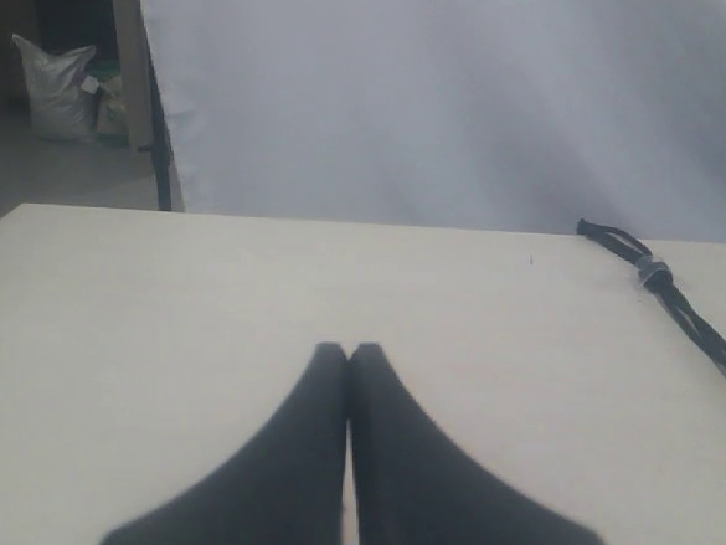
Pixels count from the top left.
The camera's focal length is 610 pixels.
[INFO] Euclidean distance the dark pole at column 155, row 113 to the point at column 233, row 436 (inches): 19.7
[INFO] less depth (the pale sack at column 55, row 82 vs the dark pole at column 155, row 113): dark pole
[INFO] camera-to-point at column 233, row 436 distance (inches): 16.5
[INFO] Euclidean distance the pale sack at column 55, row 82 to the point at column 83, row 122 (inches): 8.4
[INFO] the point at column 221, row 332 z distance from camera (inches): 20.8
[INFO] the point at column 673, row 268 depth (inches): 25.9
